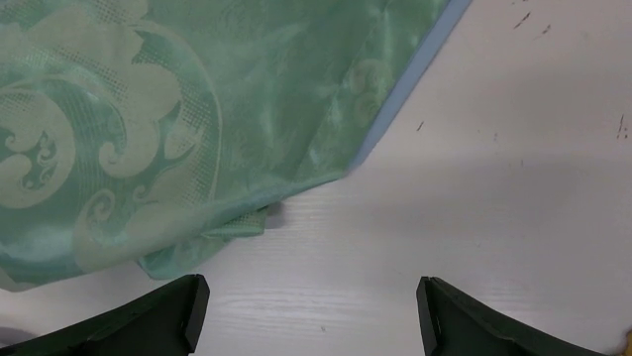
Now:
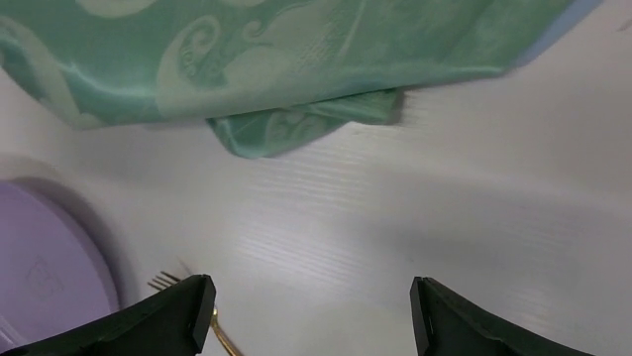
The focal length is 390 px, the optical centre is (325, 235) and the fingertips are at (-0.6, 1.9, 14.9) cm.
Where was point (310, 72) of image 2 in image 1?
[191, 214]
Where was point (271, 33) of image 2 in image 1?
[155, 192]
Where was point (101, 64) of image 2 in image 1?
[24, 243]
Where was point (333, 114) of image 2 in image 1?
[220, 236]
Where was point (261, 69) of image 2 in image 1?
[152, 221]
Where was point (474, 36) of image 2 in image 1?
[309, 159]
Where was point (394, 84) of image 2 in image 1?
[260, 206]
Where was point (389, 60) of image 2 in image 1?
[250, 191]
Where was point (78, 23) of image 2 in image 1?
[1, 216]
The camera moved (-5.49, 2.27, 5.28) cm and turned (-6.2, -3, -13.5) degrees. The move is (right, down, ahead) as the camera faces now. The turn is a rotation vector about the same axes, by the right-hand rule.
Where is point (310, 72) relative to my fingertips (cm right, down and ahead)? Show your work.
Match in image 1: (191, 214)
Lens distortion: small
With the camera's turn undone = (191, 214) rotated by (6.2, 3, 13.5) degrees = (225, 144)
Shift in x = 225 − 310 = -85 px
Pixels from centre = 225 − 325 = -100 px
Depth = (focal length × move right − pixels from centre × move ahead) / shift = (390 × (-5.49) − (-100) × 5.28) / (-85) = (-2141.1 − (-528)) / (-85) = -1613.1 / (-85) = 19.0 cm
Right of the camera = (x − centre x) × depth / focal length = (310 − 325) × 19.0 / 390 = -0.7 cm
Down from the camera = (y − centre y) × depth / focal length = (72 − 235) × 19.0 / 390 = -7.9 cm
Offset = (right, down, depth) − fingertips = (-0.7, -7.9, 19.0) − (-0.6, 1.9, 14.9) = (-0.1, -9.8, 4.1) cm
Between the fingers? no
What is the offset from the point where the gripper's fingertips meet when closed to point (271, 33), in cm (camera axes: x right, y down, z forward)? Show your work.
Match in image 1: (155, 192)
Lens distortion: small
With the camera's turn undone = (155, 192) rotated by (6.2, 3, 13.5) degrees = (195, 114)
Shift in y = 114 − 33 = 81 px
Pixels from centre = 114 − 235 = -121 px
Depth = (focal length × move down − pixels from centre × move ahead) / shift = (390 × 2.27 − (-121) × 5.28) / 81 = (885.3 − (-638.88)) / 81 = 1524.18 / 81 = 18.8 cm
Right of the camera = (x − centre x) × depth / focal length = (271 − 325) × 18.8 / 390 = -2.6 cm
Down from the camera = (y − centre y) × depth / focal length = (33 − 235) × 18.8 / 390 = -9.7 cm
Offset = (right, down, depth) − fingertips = (-2.6, -9.7, 18.8) − (-0.6, 1.9, 14.9) = (-2.0, -11.6, 3.9) cm
Between the fingers? no
